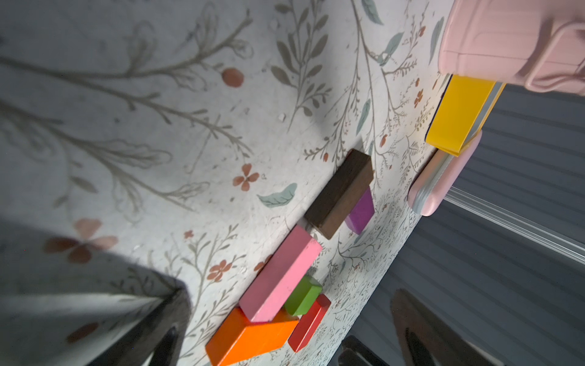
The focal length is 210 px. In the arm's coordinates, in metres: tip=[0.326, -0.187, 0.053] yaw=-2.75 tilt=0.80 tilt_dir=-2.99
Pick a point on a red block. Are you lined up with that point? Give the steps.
Red block: pixel (309, 322)
Spot straight below the gripper: (247, 250)
Error right in the image: about 0.051 m
Error up in the image: about -0.160 m
Image right, in the arm's axes = (cos(yaw), sin(yaw)) = (cos(-2.75), sin(-2.75)) = (-0.924, -0.382)
Image up, in the arm's axes = (-sin(yaw), cos(yaw)) = (0.382, -0.924)
Move = error right * image right + error up * image up = 0.051 * (-0.924, -0.382) + (-0.160) * (0.382, -0.924) = (-0.108, 0.128) m
Goal = tip + move = (0.326, -0.187) + (-0.108, 0.128) = (0.218, -0.059) m
Length of the move = sqrt((-0.108)^2 + 0.128^2) = 0.167 m
Lined up (within 0.02 m)? 0.167 >= 0.02, so no
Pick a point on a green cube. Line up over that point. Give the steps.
Green cube: pixel (307, 290)
Spot straight below the gripper: (247, 250)
Error right in the image: about 0.038 m
Error up in the image: about -0.073 m
Image right, in the arm's axes = (cos(yaw), sin(yaw)) = (cos(-2.75), sin(-2.75)) = (-0.924, -0.382)
Image up, in the arm's axes = (-sin(yaw), cos(yaw)) = (0.382, -0.924)
Move = error right * image right + error up * image up = 0.038 * (-0.924, -0.382) + (-0.073) * (0.382, -0.924) = (-0.063, 0.053) m
Goal = tip + move = (0.326, -0.187) + (-0.063, 0.053) = (0.263, -0.134) m
Length of the move = sqrt((-0.063)^2 + 0.053^2) = 0.082 m
Lined up before the move (within 0.02 m)? 0.082 >= 0.02, so no
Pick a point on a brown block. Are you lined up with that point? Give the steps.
Brown block: pixel (344, 189)
Spot straight below the gripper: (247, 250)
Error right in the image: about 0.069 m
Error up in the image: about 0.010 m
Image right, in the arm's axes = (cos(yaw), sin(yaw)) = (cos(-2.75), sin(-2.75)) = (-0.924, -0.382)
Image up, in the arm's axes = (-sin(yaw), cos(yaw)) = (0.382, -0.924)
Move = error right * image right + error up * image up = 0.069 * (-0.924, -0.382) + 0.010 * (0.382, -0.924) = (-0.060, -0.036) m
Goal = tip + move = (0.326, -0.187) + (-0.060, -0.036) = (0.266, -0.223) m
Length of the move = sqrt((-0.060)^2 + (-0.036)^2) = 0.070 m
Lined up (within 0.02 m)? 0.070 >= 0.02, so no
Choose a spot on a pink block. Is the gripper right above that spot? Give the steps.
Pink block: pixel (267, 294)
Spot straight below the gripper: (247, 250)
Error right in the image: about 0.001 m
Error up in the image: about -0.031 m
Image right, in the arm's axes = (cos(yaw), sin(yaw)) = (cos(-2.75), sin(-2.75)) = (-0.924, -0.382)
Image up, in the arm's axes = (-sin(yaw), cos(yaw)) = (0.382, -0.924)
Move = error right * image right + error up * image up = 0.001 * (-0.924, -0.382) + (-0.031) * (0.382, -0.924) = (-0.013, 0.028) m
Goal = tip + move = (0.326, -0.187) + (-0.013, 0.028) = (0.313, -0.159) m
Length of the move = sqrt((-0.013)^2 + 0.028^2) = 0.031 m
Lined up (within 0.02 m)? 0.031 >= 0.02, so no
